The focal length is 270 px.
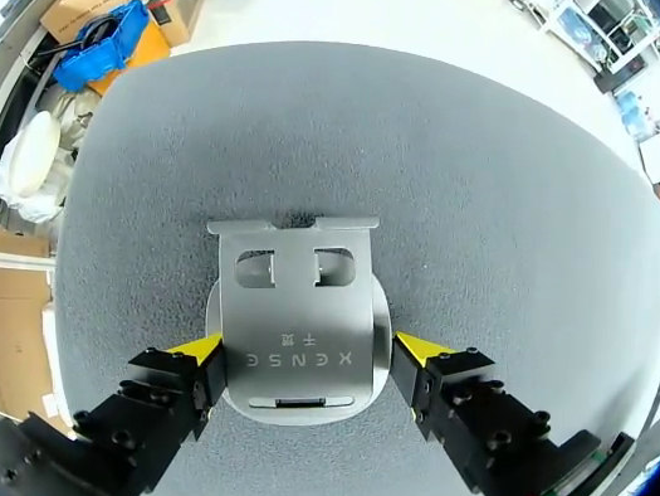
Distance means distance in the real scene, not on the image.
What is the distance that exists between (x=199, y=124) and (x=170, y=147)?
0.02 m

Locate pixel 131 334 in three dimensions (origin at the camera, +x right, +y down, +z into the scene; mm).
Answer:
(-100, 45, 103)

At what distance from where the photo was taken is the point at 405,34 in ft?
3.41

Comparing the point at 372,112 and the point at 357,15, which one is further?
the point at 357,15

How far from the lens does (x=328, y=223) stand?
0.10 m

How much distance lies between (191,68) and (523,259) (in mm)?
229

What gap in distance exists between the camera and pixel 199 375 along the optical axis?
0.226ft

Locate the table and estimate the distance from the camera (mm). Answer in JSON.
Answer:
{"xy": [498, 199], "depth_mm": 127}

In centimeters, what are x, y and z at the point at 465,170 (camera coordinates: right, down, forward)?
(7.4, -4.1, 12.6)

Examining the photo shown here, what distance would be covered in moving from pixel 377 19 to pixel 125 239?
1602 mm

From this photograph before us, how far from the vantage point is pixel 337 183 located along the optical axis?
0.391ft

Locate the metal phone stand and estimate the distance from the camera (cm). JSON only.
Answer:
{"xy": [298, 312], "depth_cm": 9.6}

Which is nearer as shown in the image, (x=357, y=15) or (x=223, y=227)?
(x=223, y=227)

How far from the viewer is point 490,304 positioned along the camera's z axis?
0.397ft

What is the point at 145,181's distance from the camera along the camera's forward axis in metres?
0.11

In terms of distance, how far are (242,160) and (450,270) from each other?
0.372 ft

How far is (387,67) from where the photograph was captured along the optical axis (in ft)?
0.42

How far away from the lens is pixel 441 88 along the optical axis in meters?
0.13
